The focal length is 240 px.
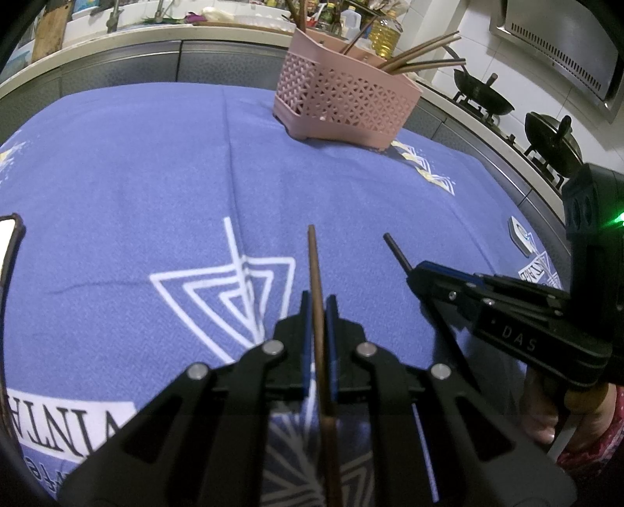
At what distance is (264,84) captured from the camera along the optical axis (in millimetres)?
633

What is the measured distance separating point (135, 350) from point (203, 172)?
0.432ft

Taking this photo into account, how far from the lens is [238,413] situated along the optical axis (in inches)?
1.95

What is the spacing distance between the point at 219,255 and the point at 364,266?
94mm

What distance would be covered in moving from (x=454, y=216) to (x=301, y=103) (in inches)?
8.78

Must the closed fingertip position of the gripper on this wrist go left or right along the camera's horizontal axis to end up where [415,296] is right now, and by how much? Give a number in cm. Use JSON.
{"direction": "right", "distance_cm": 7.2}

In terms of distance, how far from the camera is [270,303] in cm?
12.2

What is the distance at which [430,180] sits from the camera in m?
0.307

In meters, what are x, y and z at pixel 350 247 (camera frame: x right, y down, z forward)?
(0.024, 0.000, 0.168)

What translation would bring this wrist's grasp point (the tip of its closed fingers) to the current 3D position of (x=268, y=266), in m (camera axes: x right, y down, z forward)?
(-0.027, -0.024, 0.004)

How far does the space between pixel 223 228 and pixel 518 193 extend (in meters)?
0.776

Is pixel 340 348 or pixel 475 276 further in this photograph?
pixel 475 276

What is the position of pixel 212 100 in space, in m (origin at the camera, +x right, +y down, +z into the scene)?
(-0.134, -0.191, 0.250)

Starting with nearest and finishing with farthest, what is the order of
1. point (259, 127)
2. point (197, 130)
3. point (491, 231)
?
1. point (197, 130)
2. point (259, 127)
3. point (491, 231)

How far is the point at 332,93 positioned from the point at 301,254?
0.173 meters

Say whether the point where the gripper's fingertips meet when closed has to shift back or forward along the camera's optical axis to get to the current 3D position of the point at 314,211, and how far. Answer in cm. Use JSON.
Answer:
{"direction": "forward", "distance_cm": 4.5}

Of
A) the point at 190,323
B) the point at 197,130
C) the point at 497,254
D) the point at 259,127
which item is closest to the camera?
the point at 190,323

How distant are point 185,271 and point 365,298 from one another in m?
0.107

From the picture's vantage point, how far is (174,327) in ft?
0.313

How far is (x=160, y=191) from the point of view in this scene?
5.38 inches

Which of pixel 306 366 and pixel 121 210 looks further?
pixel 121 210

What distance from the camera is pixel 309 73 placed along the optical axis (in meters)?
0.185

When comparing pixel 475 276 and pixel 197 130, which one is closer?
pixel 475 276

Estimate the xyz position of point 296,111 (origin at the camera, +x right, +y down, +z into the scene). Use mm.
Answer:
(-20, -141, 222)

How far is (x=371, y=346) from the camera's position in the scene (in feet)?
0.260

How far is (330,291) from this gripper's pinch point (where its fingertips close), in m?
0.015

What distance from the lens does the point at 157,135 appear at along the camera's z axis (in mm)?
171
